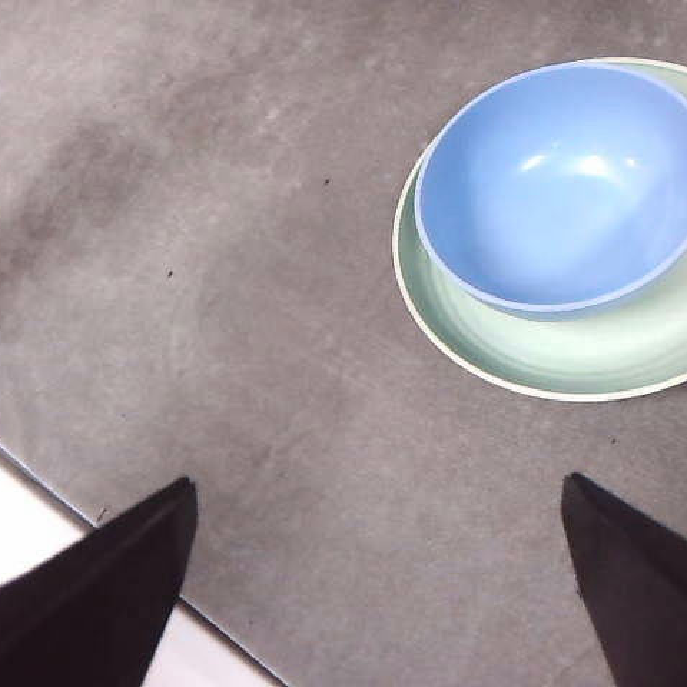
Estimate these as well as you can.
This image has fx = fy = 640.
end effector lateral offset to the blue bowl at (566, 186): right by 0.106 metres
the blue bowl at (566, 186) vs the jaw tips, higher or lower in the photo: higher
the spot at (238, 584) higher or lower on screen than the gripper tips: lower
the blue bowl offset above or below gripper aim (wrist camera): up by 0.021 metres
